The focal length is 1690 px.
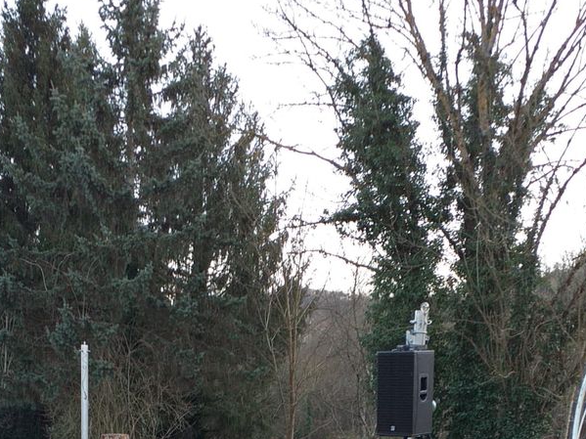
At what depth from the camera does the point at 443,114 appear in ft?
91.8

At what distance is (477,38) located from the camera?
27785mm

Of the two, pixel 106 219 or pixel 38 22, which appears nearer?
pixel 106 219

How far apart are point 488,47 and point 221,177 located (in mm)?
6140

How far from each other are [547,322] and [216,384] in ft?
23.6

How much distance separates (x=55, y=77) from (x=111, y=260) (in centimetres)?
644

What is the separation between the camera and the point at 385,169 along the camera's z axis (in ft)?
90.6

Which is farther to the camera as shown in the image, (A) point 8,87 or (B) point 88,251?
(A) point 8,87

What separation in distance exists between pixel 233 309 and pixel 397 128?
4.72 m

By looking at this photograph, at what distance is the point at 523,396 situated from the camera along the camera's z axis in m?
26.0

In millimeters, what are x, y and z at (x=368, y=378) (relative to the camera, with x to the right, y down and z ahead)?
(1302, 2757, 29234)

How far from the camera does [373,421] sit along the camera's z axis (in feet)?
107

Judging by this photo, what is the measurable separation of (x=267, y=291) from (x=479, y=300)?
4.70m

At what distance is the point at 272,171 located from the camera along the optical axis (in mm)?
31855

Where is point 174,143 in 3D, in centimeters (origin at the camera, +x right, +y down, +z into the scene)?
(-211, -136, 3016)

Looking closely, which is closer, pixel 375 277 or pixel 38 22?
pixel 375 277

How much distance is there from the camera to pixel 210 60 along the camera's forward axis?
1378 inches

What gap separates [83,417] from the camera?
1987 cm

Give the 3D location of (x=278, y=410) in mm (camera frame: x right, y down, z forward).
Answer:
(-288, 3739, 33136)

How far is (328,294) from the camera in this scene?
107 feet

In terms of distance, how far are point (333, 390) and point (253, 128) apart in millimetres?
10824
